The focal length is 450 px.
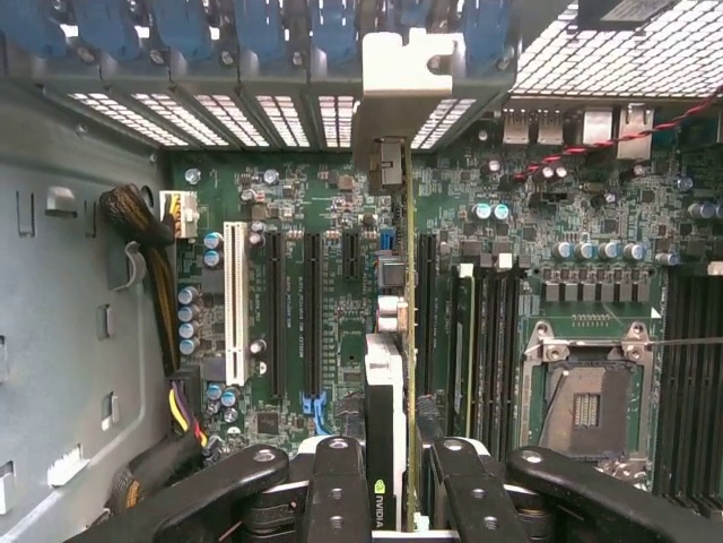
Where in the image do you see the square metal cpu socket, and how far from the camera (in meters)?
(584,408), 0.254 meters

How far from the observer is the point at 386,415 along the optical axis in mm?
126

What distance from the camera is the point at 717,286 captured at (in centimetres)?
24.9

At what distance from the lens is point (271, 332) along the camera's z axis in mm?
242

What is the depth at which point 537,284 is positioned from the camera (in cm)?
24.8

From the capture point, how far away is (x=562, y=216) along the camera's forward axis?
0.805ft

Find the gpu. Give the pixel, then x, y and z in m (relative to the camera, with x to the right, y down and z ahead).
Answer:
(386, 386), at (0.008, 0.031, 0.127)

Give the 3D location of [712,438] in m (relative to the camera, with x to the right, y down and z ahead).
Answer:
(0.206, 0.094, 0.257)

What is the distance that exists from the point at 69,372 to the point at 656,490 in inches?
12.20

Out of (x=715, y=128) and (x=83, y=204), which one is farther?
(x=715, y=128)

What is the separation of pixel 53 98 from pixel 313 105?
8.3 cm

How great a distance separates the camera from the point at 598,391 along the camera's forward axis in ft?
0.828

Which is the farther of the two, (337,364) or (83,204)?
(337,364)

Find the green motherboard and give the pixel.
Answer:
[306,204]

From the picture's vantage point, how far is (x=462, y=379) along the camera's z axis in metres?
0.244

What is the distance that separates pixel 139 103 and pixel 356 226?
4.78 inches

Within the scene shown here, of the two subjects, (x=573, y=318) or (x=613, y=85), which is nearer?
(x=613, y=85)

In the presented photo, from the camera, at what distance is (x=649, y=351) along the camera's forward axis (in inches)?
9.91

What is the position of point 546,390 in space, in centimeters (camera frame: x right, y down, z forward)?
(10.5, 6.4, 25.1)

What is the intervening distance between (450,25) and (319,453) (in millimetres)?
122
